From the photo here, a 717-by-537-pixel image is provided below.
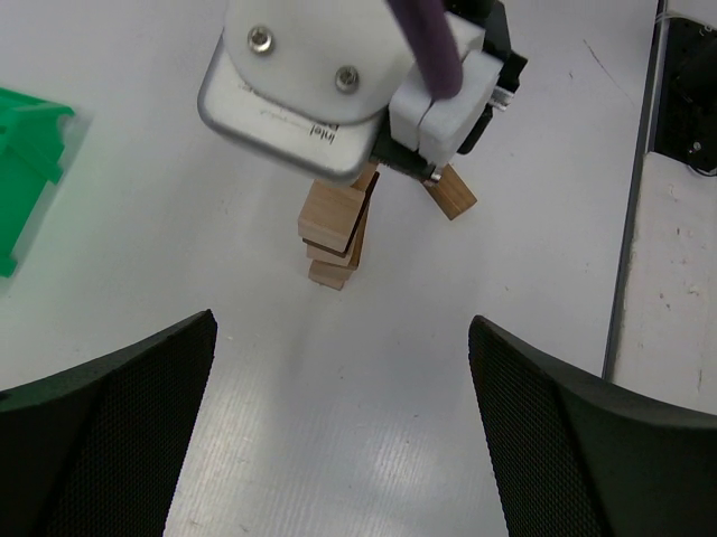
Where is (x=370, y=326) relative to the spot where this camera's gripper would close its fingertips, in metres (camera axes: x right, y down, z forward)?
(0.018, 0.032, 0.245)

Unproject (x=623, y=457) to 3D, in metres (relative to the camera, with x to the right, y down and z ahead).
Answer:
(0.038, 0.026, 0.061)

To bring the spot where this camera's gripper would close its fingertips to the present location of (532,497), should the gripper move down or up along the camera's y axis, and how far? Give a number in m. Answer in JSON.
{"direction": "down", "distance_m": 0.031}

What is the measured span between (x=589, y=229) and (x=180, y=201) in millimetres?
406

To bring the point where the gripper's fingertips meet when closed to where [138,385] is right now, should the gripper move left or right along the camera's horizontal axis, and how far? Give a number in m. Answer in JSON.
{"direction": "left", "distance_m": 0.044}

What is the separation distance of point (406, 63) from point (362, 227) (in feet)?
0.730

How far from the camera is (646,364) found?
0.418 metres

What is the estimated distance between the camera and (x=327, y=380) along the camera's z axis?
1.237 ft

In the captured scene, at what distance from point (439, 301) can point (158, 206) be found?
271 millimetres

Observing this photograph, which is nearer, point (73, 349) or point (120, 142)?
point (73, 349)

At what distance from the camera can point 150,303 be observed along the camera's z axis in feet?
1.222

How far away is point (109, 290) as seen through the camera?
0.371 m

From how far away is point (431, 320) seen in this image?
0.403m

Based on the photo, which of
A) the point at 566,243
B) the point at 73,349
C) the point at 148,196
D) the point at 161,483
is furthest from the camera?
the point at 566,243

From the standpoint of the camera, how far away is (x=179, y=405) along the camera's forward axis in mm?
121

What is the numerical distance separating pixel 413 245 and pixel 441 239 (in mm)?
29

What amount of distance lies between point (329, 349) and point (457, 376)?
11.7 cm

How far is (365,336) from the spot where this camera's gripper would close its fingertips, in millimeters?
246

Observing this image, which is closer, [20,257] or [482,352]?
[482,352]

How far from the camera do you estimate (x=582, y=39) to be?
516mm

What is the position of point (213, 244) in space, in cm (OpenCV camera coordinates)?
(-12.9, -2.4, 39.3)

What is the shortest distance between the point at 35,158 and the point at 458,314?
38.4 cm

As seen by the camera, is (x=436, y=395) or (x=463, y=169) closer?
(x=436, y=395)

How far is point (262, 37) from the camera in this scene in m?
0.096

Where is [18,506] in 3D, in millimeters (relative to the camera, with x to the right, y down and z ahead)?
(-53, 37, 67)

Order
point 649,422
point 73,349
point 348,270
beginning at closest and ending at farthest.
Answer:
point 649,422 < point 348,270 < point 73,349

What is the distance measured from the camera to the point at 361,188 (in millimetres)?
249
